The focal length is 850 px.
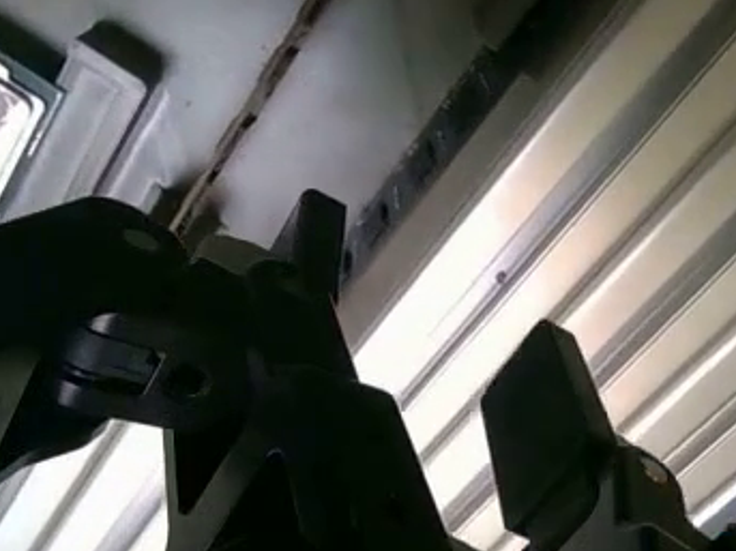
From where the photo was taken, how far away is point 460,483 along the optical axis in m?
0.25

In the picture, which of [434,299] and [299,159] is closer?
[299,159]

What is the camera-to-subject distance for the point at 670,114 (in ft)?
0.65

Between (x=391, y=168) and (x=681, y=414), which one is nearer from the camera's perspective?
(x=391, y=168)

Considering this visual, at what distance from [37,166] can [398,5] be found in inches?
3.45

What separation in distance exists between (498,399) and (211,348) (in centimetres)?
6.5

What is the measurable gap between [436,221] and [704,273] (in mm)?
71

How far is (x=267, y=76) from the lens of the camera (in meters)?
0.19

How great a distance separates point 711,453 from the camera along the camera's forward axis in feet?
0.79

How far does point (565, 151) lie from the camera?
0.20m

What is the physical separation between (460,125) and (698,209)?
0.07 m

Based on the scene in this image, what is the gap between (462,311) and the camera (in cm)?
22.5

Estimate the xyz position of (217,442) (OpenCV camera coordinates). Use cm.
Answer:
(-1.9, 2.1, 10.7)

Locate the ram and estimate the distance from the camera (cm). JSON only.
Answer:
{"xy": [434, 138], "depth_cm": 19.3}

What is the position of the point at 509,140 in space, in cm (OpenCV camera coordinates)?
(3.3, -3.1, 19.8)

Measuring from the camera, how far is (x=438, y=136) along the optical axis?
193 mm

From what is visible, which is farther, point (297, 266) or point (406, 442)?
point (297, 266)

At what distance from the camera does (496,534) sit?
0.26m
